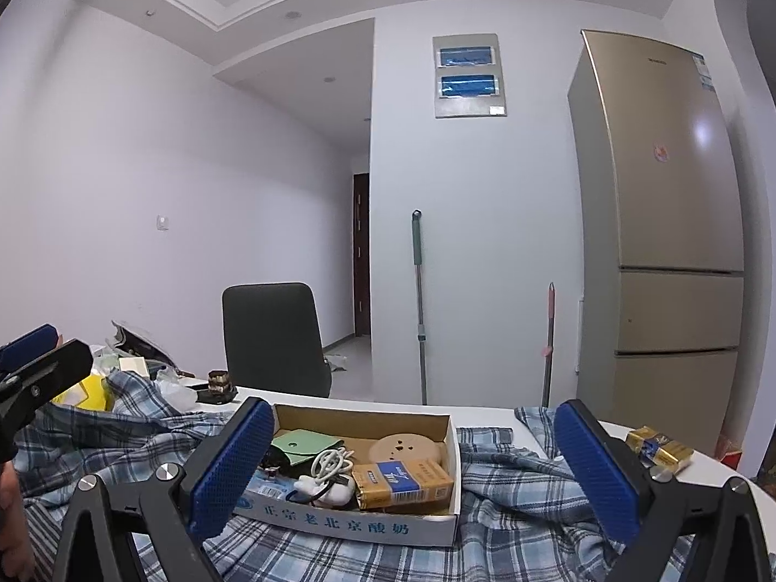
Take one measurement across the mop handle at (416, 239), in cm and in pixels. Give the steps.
Physical span ≈ 25.0 cm
Endpoints: (416, 209), (416, 265)
Span in the image = 265 - 209 = 56 px
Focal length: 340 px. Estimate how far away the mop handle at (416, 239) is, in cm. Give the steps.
Distance from the camera = focal length · physical span / span in the image = 340 · 25.0 / 56 = 151.8 cm
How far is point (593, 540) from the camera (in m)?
0.177
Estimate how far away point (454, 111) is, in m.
1.352
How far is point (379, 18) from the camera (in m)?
1.367
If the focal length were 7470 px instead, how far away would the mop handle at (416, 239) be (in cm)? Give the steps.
Distance from the camera = focal length · physical span / span in the image = 7470 · 25.0 / 56 = 3334.8 cm
